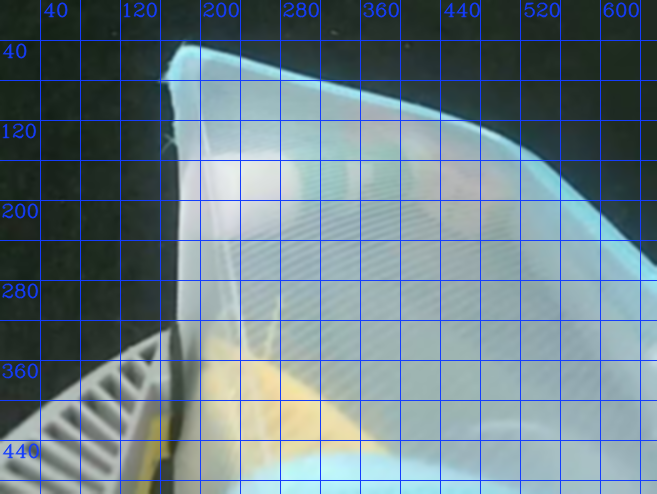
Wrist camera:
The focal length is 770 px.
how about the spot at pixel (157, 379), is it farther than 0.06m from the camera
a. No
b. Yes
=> b
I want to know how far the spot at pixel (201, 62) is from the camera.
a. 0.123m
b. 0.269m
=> b
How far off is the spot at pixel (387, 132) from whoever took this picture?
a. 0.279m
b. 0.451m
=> a
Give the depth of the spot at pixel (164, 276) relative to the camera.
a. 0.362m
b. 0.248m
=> b
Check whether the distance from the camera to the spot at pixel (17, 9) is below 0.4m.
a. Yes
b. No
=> a
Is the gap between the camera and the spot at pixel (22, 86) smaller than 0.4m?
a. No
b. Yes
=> b
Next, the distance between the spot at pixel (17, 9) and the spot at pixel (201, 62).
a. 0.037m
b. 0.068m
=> b
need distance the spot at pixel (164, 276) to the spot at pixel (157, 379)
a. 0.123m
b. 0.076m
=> a
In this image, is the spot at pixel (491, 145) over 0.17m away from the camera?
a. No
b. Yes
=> b
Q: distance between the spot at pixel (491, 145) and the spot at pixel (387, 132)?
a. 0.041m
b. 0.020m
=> a
